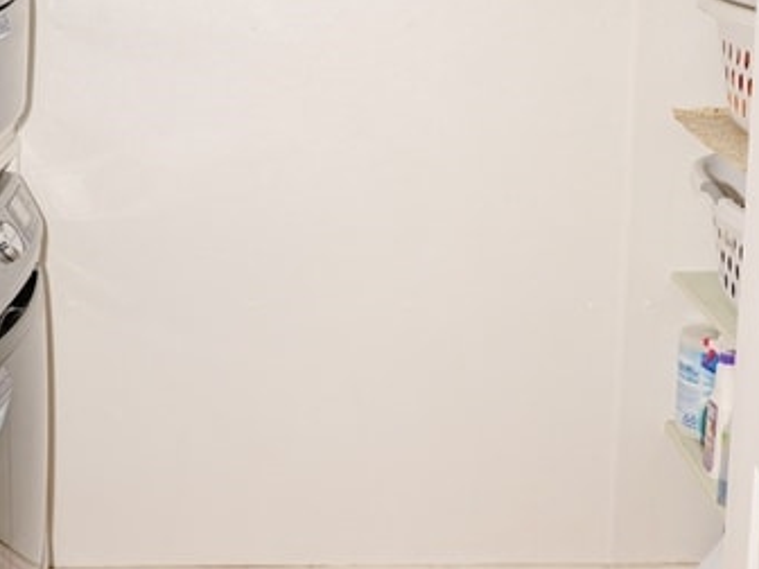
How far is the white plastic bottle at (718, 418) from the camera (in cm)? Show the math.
Edges: (728, 349), (717, 504)
Real size ~ 27.3 cm
Size in the image = sqrt((728 - 717)**2 + (504 - 349)**2) = 155 px
Focal length ~ 1380 px
Distance = focal length * real size / size in the image = 1380 * 27.3 / 155 = 243.1 cm
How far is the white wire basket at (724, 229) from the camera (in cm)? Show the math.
Edges: (704, 156), (736, 304)
Real size ~ 27.5 cm
Size in the image = sqrt((736 - 704)**2 + (304 - 156)**2) = 151 px
Distance = focal length * real size / size in the image = 1380 * 27.5 / 151 = 251.3 cm
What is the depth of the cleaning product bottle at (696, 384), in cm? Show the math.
Edges: (703, 326), (692, 440)
Real size ~ 21.4 cm
Size in the image = sqrt((703 - 692)**2 + (440 - 326)**2) = 115 px
Distance = focal length * real size / size in the image = 1380 * 21.4 / 115 = 256.8 cm
